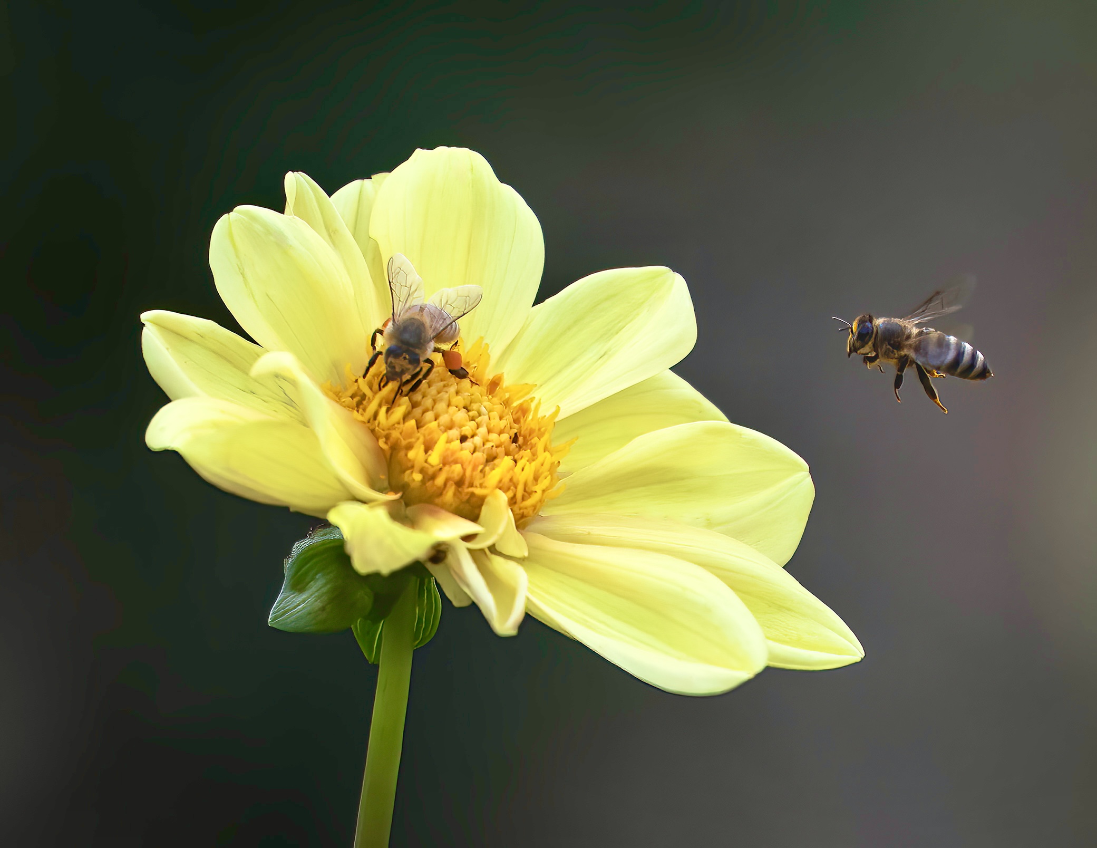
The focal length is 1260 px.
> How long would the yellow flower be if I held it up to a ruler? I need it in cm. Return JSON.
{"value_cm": 7.2}
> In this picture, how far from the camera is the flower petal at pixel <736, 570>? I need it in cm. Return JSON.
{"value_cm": 12.0}
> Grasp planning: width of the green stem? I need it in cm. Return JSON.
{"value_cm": 0.3}
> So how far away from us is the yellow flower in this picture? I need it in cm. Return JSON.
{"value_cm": 12.2}
